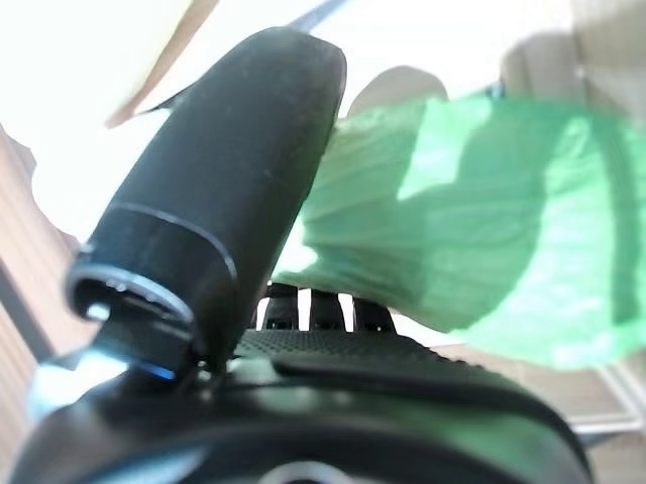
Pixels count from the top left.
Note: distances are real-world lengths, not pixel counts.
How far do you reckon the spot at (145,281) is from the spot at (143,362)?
Estimated: 1.4 cm.

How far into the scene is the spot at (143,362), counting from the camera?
It's about 4.9 cm away.

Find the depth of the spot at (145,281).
Approximately 4.7 cm.

